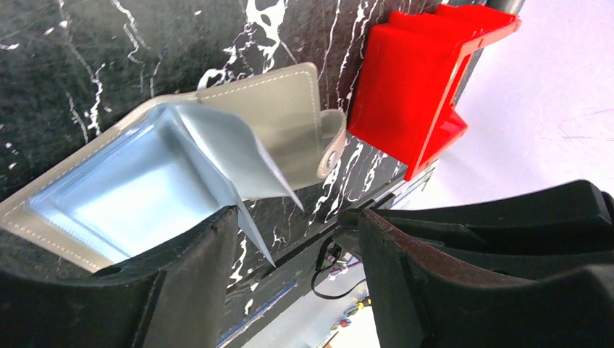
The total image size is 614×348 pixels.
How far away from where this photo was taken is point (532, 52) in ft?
1.644

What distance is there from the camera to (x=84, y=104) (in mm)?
130

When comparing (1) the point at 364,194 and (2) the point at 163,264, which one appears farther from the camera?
(1) the point at 364,194

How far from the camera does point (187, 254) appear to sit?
88 mm

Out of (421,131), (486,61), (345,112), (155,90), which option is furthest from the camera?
(486,61)

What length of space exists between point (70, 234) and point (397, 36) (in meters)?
0.246

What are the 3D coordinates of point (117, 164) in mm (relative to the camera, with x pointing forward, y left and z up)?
(146, 87, 6)

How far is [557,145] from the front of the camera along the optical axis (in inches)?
20.76

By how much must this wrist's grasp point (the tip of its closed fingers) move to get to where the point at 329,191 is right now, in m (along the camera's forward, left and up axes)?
(0.211, -0.034, 0.001)

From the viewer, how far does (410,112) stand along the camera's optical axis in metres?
0.251

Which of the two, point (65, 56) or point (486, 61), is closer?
point (65, 56)

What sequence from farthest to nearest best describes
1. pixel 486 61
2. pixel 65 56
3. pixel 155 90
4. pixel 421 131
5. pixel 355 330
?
1. pixel 355 330
2. pixel 486 61
3. pixel 421 131
4. pixel 155 90
5. pixel 65 56

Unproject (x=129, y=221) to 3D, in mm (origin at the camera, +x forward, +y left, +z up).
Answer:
(167, 92, -24)

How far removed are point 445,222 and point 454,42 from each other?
0.413 feet

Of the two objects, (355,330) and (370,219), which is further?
(355,330)

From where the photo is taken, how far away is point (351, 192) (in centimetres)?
41.6

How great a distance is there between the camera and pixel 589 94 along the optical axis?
1.568 feet

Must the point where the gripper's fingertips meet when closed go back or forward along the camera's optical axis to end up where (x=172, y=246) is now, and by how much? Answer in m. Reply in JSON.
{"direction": "back", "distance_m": 0.055}

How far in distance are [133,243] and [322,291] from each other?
437 millimetres

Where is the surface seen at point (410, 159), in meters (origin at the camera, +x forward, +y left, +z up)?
(0.269, -0.094, 0.015)

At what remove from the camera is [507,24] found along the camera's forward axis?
265mm

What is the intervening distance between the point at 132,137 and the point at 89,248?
0.216 ft

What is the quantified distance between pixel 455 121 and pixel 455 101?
0.880ft

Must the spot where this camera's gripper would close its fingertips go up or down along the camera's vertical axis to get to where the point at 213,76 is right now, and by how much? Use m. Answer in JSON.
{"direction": "up", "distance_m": 0.072}

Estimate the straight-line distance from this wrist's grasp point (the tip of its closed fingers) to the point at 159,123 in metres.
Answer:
0.080

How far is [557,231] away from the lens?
0.146 meters
